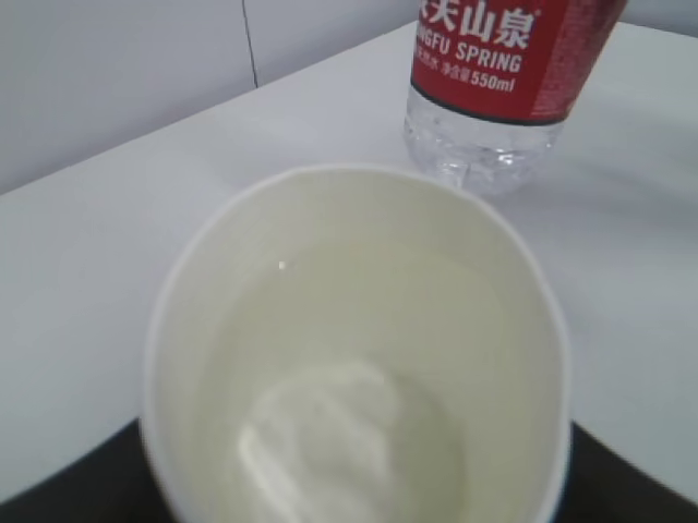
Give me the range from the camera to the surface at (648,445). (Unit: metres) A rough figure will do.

0.21 metres.

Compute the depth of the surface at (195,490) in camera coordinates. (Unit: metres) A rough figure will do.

0.10 metres.

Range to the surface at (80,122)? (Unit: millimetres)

400 millimetres.

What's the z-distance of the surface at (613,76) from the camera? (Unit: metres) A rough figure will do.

0.51 metres.

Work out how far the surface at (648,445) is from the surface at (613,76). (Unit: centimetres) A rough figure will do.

40 centimetres.

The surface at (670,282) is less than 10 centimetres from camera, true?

No.

